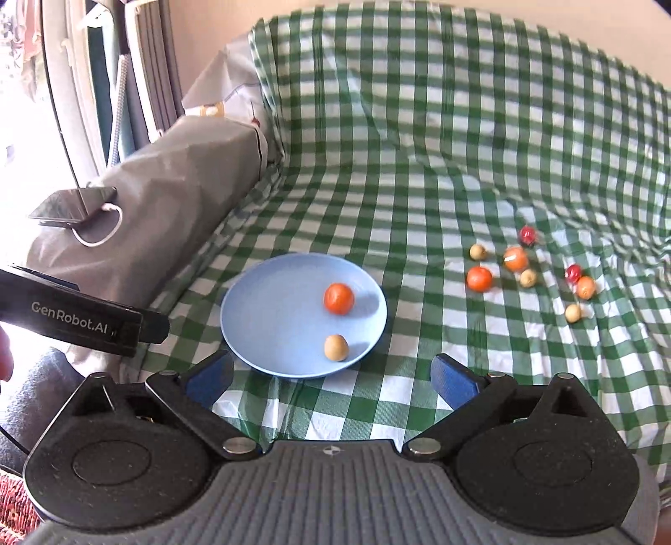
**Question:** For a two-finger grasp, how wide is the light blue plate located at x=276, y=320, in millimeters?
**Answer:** Roughly 195 mm.

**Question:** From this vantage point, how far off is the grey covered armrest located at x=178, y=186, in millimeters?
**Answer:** Roughly 409 mm.

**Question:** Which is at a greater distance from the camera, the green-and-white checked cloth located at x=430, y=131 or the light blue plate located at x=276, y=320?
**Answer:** The green-and-white checked cloth.

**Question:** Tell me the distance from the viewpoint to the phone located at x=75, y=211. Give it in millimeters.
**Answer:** Roughly 289 mm.

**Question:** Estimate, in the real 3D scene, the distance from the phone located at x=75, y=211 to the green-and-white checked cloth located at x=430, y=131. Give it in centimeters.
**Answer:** Roughly 66.6 cm.

